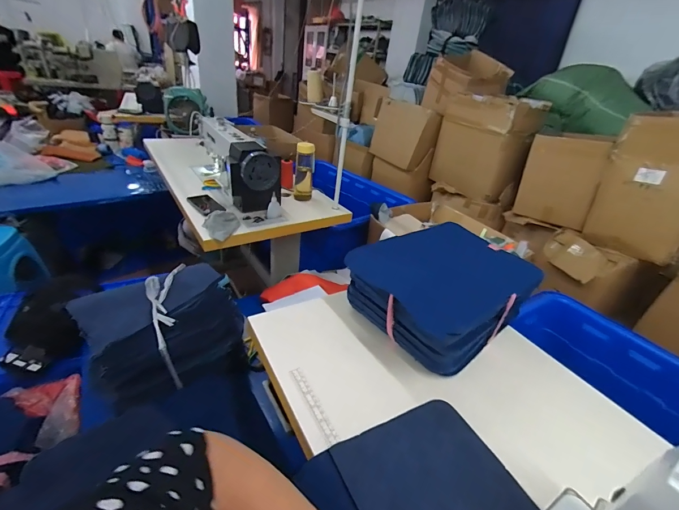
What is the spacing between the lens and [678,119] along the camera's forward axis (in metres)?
1.465

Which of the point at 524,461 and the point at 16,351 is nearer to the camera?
the point at 524,461

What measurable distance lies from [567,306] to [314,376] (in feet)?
3.163

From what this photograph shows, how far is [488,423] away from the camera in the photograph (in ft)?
1.729

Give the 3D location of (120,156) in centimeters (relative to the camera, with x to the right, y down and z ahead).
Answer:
(-146.9, -66.3, 212.4)

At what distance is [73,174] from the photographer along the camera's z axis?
71.85 inches

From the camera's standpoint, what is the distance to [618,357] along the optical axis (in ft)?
3.290

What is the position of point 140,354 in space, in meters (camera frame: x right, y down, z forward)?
(-0.366, 0.183, 0.582)

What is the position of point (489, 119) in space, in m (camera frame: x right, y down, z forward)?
(1.037, -0.939, 2.191)

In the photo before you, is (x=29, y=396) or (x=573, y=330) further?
(x=573, y=330)

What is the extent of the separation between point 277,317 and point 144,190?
5.642 ft

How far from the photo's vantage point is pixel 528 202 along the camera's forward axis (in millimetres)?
2172

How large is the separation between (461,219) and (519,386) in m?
1.072

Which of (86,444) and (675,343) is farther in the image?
(675,343)

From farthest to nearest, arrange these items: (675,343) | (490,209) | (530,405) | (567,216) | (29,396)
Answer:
(490,209), (567,216), (675,343), (29,396), (530,405)

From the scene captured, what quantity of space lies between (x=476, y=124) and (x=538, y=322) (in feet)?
5.503

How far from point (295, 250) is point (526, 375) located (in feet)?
2.964

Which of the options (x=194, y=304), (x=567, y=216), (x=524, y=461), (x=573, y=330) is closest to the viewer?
(x=524, y=461)

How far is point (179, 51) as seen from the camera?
208.3cm

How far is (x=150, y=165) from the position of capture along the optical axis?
1.906m

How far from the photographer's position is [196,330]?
65.4cm

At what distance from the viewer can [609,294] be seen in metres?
1.876

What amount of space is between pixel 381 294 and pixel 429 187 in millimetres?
2383
